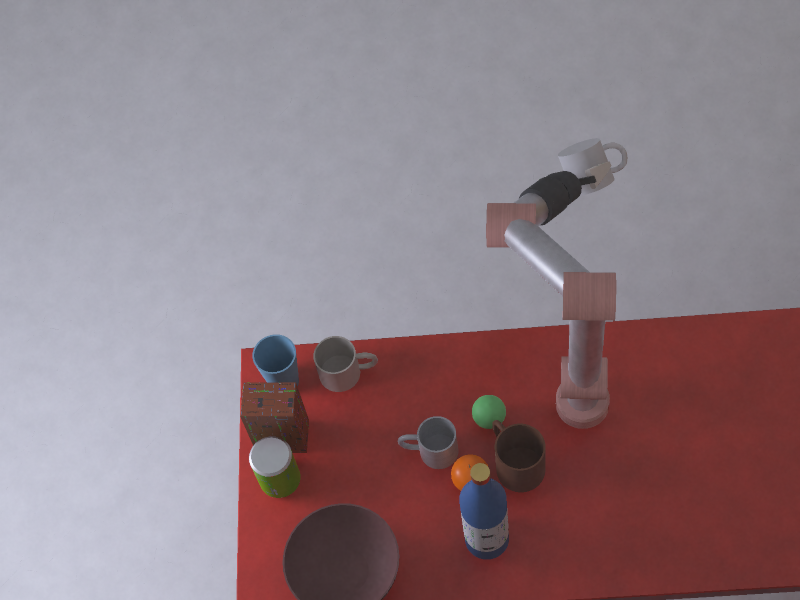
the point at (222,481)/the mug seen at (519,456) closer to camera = the mug seen at (519,456)
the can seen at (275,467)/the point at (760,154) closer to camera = the can seen at (275,467)
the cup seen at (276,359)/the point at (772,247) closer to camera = the cup seen at (276,359)
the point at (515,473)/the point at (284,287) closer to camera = the point at (515,473)
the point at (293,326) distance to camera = 11.9 feet
